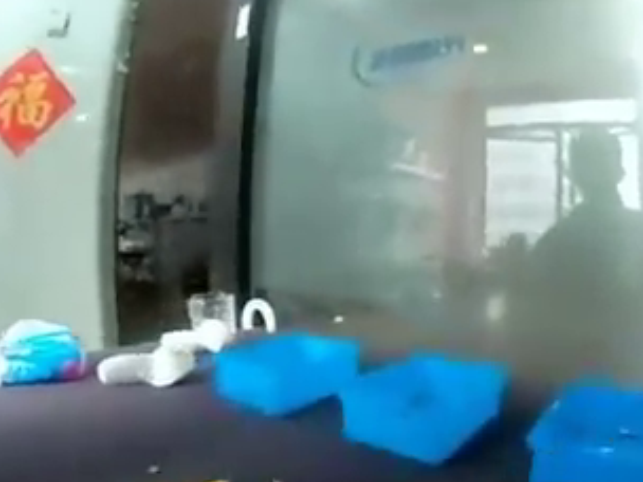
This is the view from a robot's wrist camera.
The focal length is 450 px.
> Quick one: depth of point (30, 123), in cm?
Approx. 146.5 centimeters
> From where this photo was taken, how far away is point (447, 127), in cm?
Approx. 70.3 centimeters
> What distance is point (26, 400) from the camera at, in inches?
Approx. 17.4 inches
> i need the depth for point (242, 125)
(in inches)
Approx. 39.8 inches
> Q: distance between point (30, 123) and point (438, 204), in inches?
Approx. 63.0 inches
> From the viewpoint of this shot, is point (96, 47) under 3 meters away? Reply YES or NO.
YES
